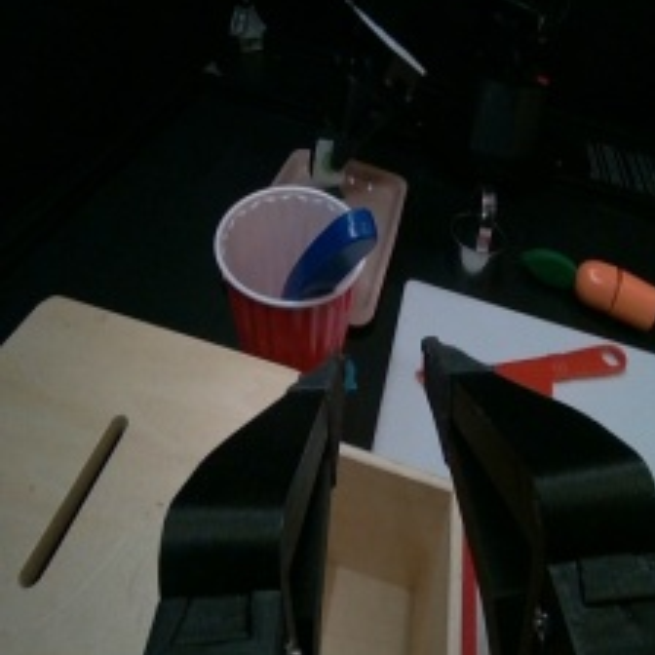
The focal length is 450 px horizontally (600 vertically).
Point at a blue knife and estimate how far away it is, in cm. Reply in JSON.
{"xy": [340, 241], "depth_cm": 21.4}
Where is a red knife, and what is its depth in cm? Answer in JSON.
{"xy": [548, 369], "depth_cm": 36.3}
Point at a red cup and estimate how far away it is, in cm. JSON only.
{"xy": [290, 331], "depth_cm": 25.7}
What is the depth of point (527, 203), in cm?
51.7
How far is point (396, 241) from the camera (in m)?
0.450
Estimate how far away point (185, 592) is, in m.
0.069
